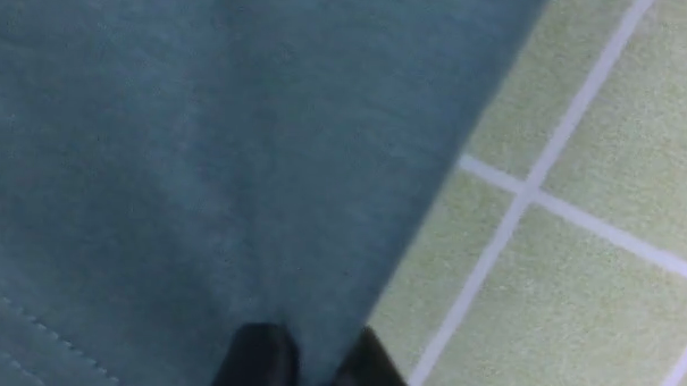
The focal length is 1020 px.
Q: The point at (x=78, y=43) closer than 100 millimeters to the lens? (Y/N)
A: N.
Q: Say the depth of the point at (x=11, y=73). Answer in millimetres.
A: 178 millimeters.
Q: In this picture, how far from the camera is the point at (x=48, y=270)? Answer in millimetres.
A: 185 millimeters.
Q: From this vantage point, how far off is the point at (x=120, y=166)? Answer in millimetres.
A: 177 millimeters.
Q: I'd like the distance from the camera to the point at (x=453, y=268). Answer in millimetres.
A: 190 millimeters.
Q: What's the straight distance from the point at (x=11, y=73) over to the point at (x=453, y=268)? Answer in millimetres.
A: 87 millimeters.
